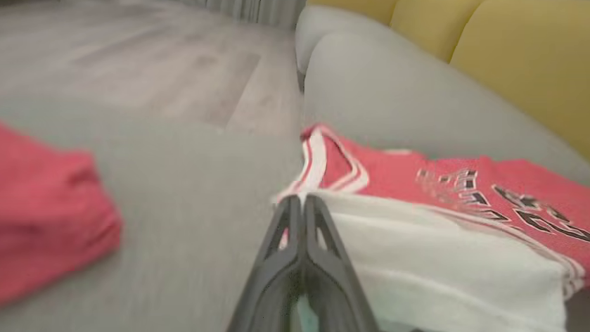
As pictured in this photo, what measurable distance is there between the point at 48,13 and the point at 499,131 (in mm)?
2465

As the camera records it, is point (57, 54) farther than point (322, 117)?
Yes

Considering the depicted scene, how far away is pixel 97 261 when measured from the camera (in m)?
0.183

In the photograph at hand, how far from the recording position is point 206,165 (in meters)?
0.291

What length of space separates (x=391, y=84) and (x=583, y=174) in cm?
41.0

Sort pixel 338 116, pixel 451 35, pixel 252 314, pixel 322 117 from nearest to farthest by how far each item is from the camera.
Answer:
pixel 252 314 → pixel 338 116 → pixel 322 117 → pixel 451 35

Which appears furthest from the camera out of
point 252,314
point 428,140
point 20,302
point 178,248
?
point 428,140

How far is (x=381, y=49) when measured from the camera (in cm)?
116.9

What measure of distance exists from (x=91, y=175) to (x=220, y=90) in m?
1.410

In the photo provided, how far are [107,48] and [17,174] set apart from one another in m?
1.820

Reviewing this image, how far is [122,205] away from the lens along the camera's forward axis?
8.91 inches

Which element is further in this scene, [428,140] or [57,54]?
[57,54]

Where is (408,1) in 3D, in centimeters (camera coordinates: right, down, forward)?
(74.1, -106.7, 225.0)

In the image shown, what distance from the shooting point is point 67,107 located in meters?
0.348

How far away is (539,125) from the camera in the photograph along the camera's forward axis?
2.741 feet

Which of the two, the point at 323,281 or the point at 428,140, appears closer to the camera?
the point at 323,281

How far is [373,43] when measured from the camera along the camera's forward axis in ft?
4.034

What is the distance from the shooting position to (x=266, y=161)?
1.048 ft

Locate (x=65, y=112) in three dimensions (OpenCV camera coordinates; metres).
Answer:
(-0.222, -0.052, 0.335)

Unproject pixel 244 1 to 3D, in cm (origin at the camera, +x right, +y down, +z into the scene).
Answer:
(-48.1, -158.0, 335.2)

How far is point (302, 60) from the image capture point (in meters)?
1.813

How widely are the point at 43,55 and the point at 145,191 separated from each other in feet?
5.257

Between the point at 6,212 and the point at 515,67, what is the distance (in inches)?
50.99
